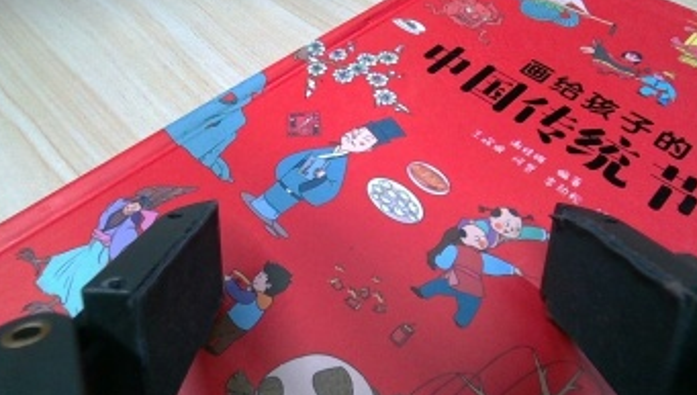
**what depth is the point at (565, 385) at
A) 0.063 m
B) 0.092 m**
B)

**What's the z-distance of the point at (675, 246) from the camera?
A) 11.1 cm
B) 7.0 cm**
A)

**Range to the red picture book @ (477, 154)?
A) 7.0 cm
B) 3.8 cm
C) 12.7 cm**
C)

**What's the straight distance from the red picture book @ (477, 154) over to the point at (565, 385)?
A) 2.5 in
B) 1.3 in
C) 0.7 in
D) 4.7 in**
A)

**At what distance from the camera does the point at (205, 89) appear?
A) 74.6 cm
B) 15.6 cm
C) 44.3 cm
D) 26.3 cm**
B)

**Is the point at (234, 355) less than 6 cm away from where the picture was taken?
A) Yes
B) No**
B)

